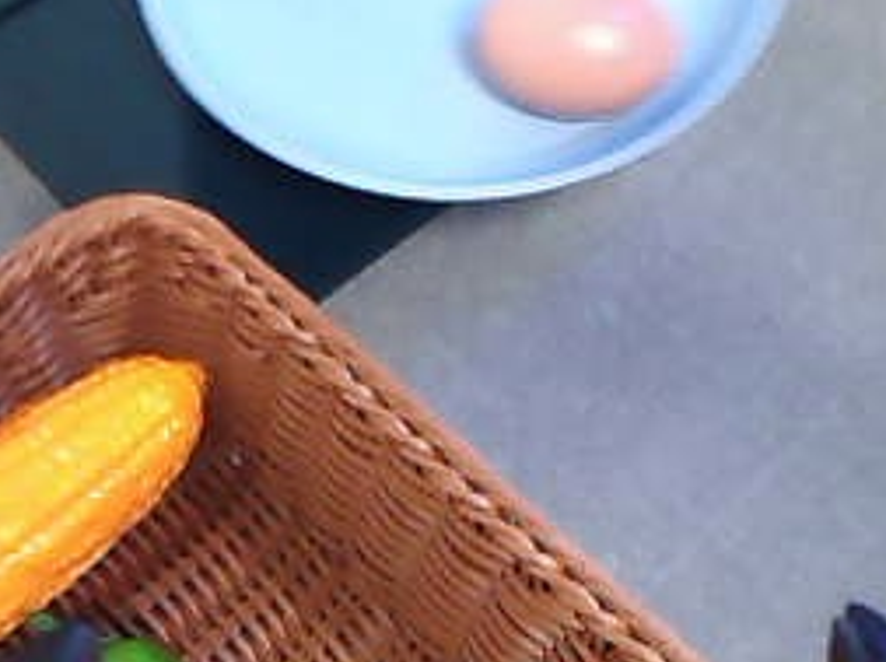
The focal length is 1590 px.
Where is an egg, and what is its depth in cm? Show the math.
Pixel: (572, 43)
Endpoints: (478, 43), (677, 43)
Apparent span = 677 - 478 = 199 px
Real span: about 6.7 cm
Distance from the camera = focal length * real span / apparent span = 1590 * 6.7 / 199 = 53.5 cm
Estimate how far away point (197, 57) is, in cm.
53.9
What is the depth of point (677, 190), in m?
0.533
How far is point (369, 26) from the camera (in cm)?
55.7
